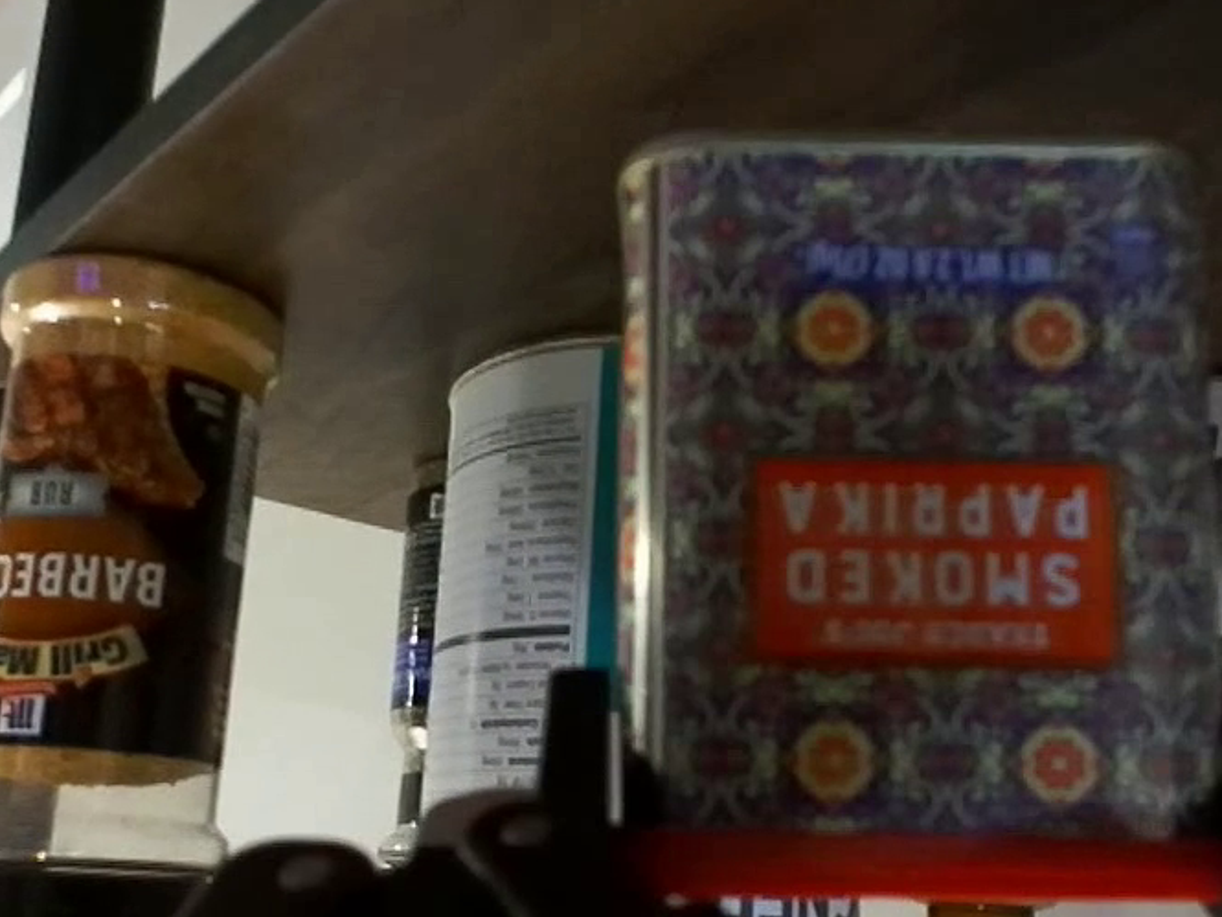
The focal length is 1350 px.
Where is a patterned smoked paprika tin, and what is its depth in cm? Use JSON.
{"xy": [934, 394], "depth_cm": 13.8}
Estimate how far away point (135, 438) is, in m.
0.254
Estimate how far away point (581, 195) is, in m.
0.230
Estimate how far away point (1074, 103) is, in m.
0.196
